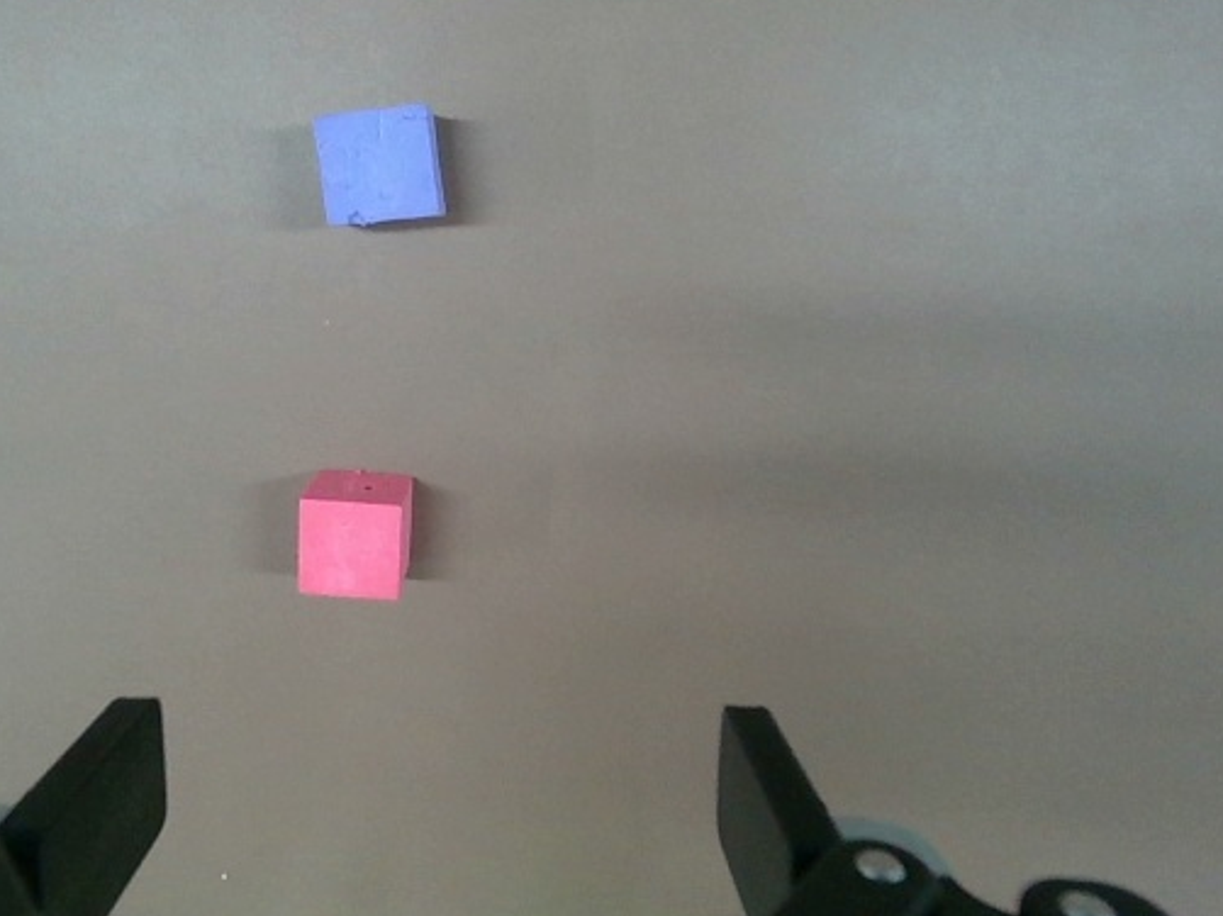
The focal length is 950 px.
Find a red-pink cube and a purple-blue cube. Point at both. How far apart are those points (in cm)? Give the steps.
Red-pink cube: pixel (356, 515), depth ~ 54.5 cm
Purple-blue cube: pixel (378, 154), depth ~ 50.4 cm
Difference across the image ~ 19.8 cm
Depth difference = 54.5 - 50.4 = 4.1 cm
Total distance = sqrt(difference across the image**2 + depth difference**2) = sqrt(19.8**2 + 4.1**2) = 20.2 cm
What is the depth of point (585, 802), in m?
0.64
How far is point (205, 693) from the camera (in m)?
0.63
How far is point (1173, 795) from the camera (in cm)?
63.7
